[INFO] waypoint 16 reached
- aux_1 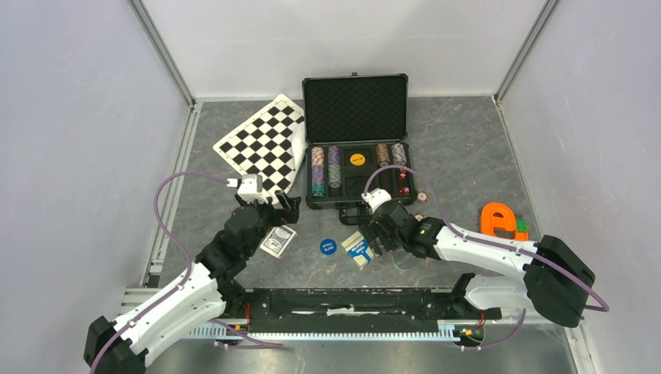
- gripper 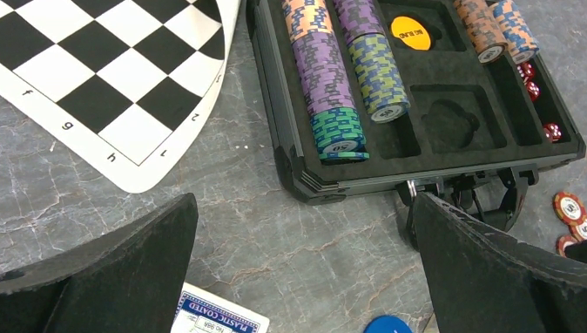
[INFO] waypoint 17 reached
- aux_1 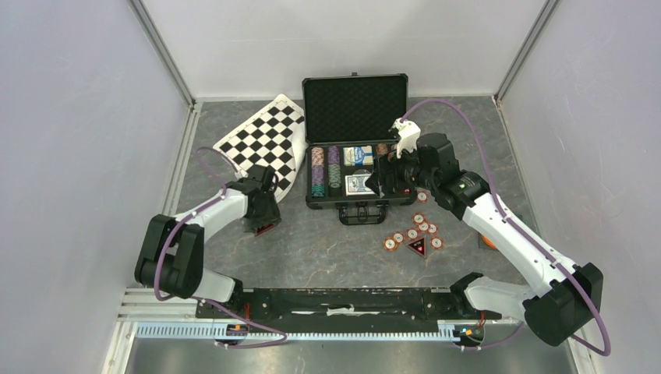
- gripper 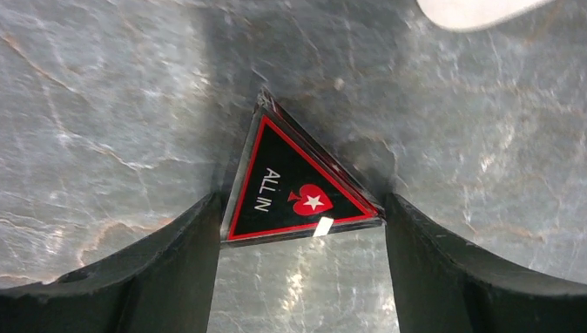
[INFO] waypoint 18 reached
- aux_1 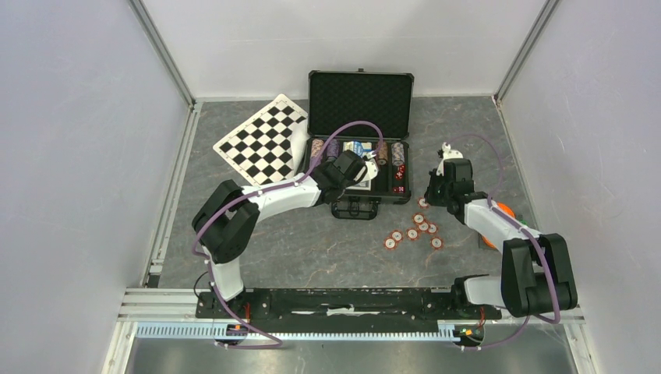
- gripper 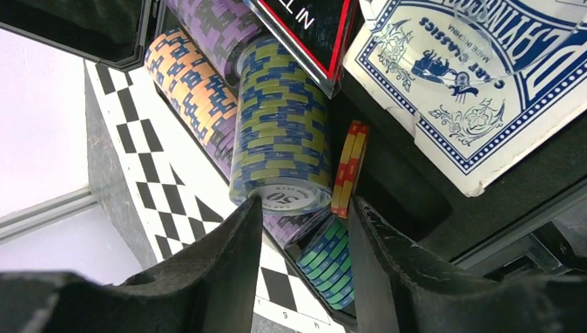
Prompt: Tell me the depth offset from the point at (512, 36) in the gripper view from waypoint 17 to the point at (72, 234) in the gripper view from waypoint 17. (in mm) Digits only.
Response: 54

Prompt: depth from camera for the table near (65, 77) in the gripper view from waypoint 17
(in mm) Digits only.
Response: 125

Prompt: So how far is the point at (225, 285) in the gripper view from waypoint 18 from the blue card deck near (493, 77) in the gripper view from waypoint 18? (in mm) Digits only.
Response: 87

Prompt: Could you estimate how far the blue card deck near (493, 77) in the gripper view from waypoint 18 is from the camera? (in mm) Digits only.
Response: 100

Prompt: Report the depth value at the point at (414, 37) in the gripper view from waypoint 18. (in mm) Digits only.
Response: 110

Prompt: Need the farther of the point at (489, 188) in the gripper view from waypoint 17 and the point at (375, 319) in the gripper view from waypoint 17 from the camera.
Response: point at (375, 319) in the gripper view from waypoint 17

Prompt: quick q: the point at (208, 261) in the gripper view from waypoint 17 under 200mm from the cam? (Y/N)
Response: Y.

